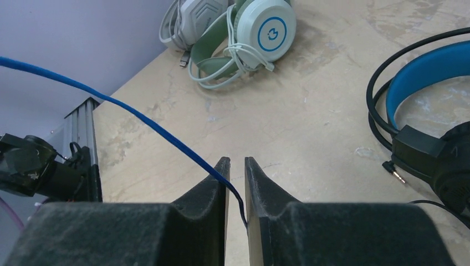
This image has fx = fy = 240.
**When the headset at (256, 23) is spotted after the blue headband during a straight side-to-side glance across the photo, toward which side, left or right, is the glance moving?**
left

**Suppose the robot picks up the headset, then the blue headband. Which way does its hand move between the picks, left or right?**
right

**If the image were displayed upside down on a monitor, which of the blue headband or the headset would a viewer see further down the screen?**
the headset

